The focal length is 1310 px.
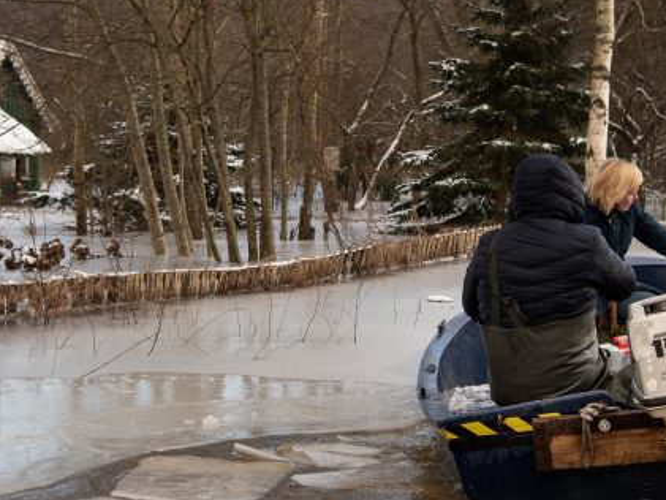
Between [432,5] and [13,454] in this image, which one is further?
[432,5]

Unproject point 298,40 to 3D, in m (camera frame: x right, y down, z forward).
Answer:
(-0.49, -3.00, 18.96)

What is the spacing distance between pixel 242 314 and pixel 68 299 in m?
1.65

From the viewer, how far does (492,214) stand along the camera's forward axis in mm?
23281

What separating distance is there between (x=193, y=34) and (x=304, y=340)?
7.53 metres

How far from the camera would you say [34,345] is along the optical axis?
35.6 ft

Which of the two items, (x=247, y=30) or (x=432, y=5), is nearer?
(x=247, y=30)

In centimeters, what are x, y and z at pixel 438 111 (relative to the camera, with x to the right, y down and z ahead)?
(185, -240, 2273)

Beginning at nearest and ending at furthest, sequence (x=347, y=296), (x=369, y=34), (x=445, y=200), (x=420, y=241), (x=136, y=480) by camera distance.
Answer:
1. (x=136, y=480)
2. (x=347, y=296)
3. (x=420, y=241)
4. (x=445, y=200)
5. (x=369, y=34)

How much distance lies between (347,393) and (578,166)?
14963 mm

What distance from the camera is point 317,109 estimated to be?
21037 mm

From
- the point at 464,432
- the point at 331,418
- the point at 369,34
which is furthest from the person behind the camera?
the point at 369,34

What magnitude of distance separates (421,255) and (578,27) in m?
11.0

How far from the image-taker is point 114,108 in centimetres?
2588

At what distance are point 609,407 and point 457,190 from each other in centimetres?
1780

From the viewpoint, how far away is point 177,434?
7.58 metres

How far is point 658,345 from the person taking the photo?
4.84 m

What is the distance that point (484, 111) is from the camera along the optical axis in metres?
22.2

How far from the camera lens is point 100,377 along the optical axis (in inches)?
369

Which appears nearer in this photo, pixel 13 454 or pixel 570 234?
pixel 570 234

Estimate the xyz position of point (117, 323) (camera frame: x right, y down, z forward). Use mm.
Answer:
(-1984, 684, 12204)

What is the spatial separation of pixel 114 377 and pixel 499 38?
1419cm

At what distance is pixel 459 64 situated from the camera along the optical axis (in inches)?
892
